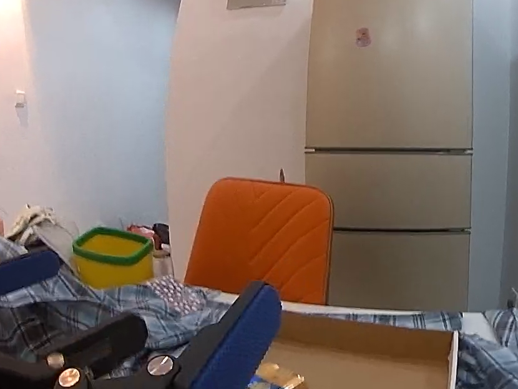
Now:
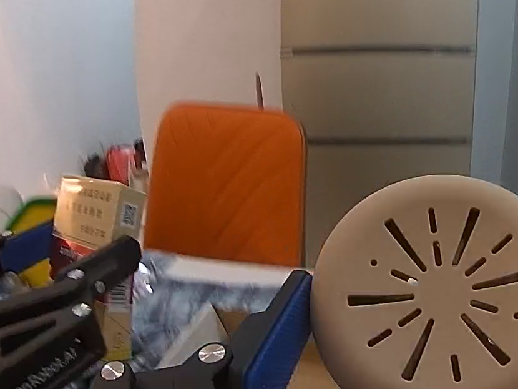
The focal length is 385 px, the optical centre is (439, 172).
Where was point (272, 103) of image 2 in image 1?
hidden
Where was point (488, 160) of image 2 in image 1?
[490, 253]
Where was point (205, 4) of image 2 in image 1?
[234, 102]
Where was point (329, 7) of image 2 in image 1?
[348, 113]
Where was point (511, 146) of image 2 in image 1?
[509, 239]
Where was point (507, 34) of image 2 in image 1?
[503, 137]
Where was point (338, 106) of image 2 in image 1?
[354, 198]
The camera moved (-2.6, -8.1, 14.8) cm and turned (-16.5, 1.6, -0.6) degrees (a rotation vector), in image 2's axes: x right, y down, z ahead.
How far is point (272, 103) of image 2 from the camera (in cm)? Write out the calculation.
Match in image 1: hidden, so can't triangulate
Estimated depth ≈ 143.0 cm
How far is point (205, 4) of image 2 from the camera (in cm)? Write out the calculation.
Match in image 1: (234, 102)
Lens distortion: too large to triangulate
Estimated depth ≈ 125.3 cm
